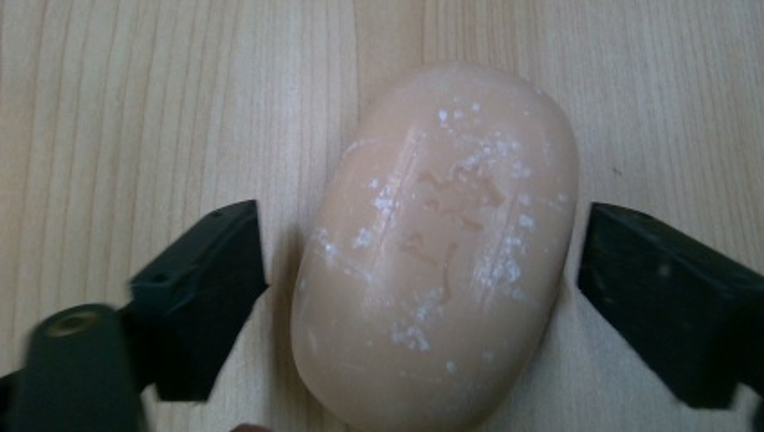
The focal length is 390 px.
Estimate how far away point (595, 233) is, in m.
0.09
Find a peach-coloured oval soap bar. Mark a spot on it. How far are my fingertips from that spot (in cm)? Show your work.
Where the fingertips would meet: at (417, 223), depth: about 11.2 cm
Peach-coloured oval soap bar: at (433, 260), depth: about 7.5 cm
Ahead = object depth - fingertip depth = 7.5 - 11.2 = -3.7 cm
Right of the fingertips: about 0.0 cm
Down from the fingertips: about 0.6 cm
Distance = sqrt(ahead^2 + right^2 + down^2) = sqrt((-3.7)^2 + 0.0^2 + 0.6^2) = 3.7 cm
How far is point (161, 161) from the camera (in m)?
0.12
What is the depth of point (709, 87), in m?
0.12
